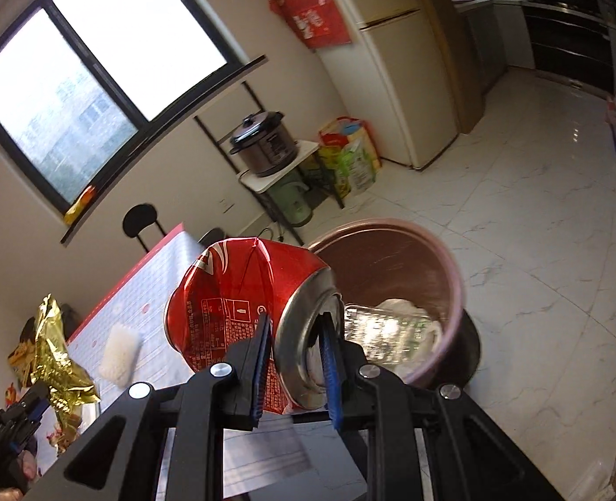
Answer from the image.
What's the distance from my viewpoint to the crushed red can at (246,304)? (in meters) 0.127 metres.
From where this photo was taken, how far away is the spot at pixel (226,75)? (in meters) About 1.311 metres.
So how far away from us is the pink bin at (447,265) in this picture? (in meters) Estimated at 0.298 metres.
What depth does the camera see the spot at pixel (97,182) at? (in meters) The spot at pixel (97,182) sits about 1.165 metres away.
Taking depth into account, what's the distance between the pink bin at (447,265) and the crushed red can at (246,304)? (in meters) Best guess: 0.263 metres.
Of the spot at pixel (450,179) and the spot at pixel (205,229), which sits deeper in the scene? Looks like the spot at pixel (205,229).
